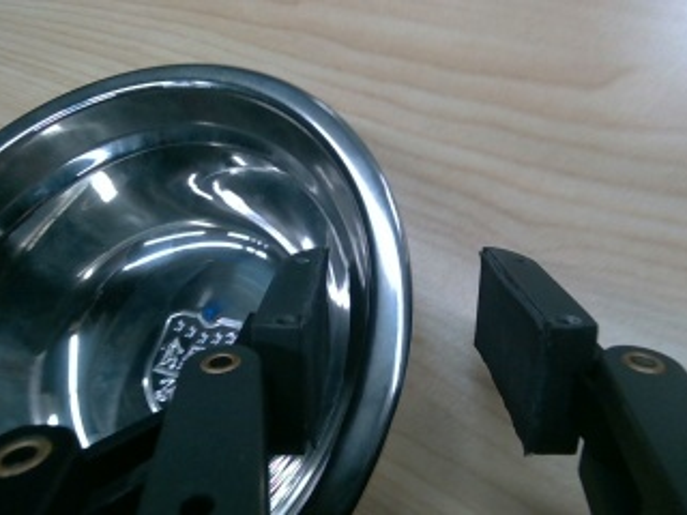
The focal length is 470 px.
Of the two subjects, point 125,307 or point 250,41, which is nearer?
point 125,307

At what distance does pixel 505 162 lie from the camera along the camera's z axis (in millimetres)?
143

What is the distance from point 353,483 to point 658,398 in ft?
0.150

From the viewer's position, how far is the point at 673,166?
0.128 metres

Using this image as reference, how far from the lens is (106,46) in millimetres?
221

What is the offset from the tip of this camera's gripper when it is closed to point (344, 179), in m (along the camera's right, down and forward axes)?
(-0.014, -0.021, -0.024)

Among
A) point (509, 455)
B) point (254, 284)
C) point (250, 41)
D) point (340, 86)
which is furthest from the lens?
point (250, 41)

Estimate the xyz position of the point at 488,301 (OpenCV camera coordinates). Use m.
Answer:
(0.029, 0.009, 0.093)

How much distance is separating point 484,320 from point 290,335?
0.044 metres

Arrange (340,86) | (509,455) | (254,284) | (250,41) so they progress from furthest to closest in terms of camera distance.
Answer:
(250,41)
(340,86)
(254,284)
(509,455)

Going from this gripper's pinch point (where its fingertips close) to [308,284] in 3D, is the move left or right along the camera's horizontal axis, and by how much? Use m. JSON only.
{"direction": "left", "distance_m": 0.021}

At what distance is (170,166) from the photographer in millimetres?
134

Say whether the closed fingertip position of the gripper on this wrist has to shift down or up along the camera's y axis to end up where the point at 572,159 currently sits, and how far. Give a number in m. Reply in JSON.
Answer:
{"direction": "up", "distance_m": 0.036}

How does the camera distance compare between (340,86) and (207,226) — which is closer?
(207,226)

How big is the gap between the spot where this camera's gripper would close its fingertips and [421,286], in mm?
22

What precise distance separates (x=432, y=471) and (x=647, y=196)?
9.5 cm

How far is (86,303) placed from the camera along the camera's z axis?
0.141 meters

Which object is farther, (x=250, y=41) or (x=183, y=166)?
(x=250, y=41)

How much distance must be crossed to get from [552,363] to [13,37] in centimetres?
29.4

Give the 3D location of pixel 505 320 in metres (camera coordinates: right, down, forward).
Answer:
(0.030, 0.012, 0.084)

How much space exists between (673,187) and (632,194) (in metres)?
0.011

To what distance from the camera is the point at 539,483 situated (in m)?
0.105

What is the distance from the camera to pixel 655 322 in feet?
0.369

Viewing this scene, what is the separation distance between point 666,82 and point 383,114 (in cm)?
9.0

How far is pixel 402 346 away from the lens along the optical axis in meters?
0.082

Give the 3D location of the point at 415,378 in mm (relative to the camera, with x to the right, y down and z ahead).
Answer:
(19, 32, 122)

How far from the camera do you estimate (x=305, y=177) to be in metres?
0.109
